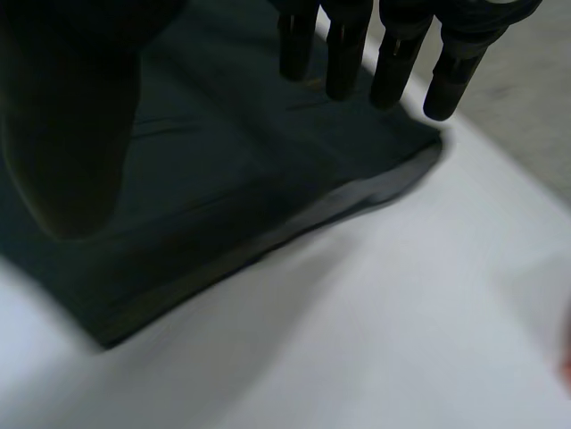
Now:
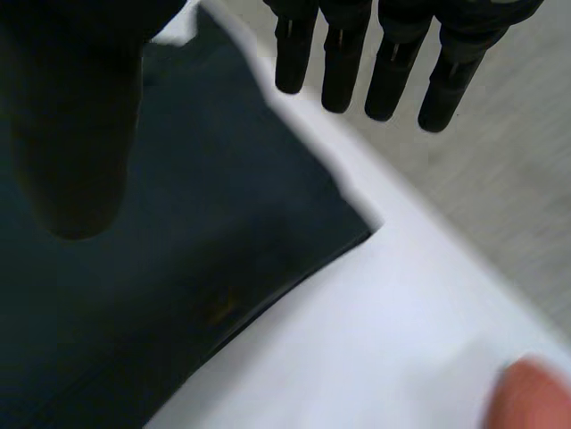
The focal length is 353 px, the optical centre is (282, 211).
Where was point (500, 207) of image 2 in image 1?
[568, 139]
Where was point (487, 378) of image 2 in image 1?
[563, 290]
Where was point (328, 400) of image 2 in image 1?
[421, 283]
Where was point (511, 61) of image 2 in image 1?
out of view
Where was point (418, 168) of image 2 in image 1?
[478, 106]
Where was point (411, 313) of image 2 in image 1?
[485, 228]
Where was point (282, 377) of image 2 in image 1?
[379, 260]
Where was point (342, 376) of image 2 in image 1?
[430, 267]
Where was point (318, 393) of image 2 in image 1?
[412, 277]
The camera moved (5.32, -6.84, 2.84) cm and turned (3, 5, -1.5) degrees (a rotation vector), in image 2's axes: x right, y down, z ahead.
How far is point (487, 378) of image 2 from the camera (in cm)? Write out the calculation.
Same point in image 1: (563, 290)
Lens distortion: small
With the camera's turn undone = (563, 290) rotated by (-3, -5, 1.5) degrees = (517, 311)
Parallax in y = 311 - 378 = -67 px
Pixels from centre = 311 - 211 = 100 px
Depth = (focal length * move down - pixels from centre * move ahead) / parallax = (353 * (-6.84) - 100 * 2.84) / (-67) = (-2414.52 - 284) / (-67) = -2698.52 / (-67) = 40.3 cm
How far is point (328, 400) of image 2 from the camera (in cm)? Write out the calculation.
Same point in image 1: (421, 283)
Lens distortion: small
With the camera's turn undone = (421, 283) rotated by (-3, -5, 1.5) degrees = (386, 303)
Parallax in y = 303 - 400 = -97 px
Pixels from centre = 303 - 211 = 92 px
Depth = (focal length * move down - pixels from centre * move ahead) / parallax = (353 * (-6.84) - 92 * 2.84) / (-97) = (-2414.52 - 261.28) / (-97) = -2675.8 / (-97) = 27.6 cm
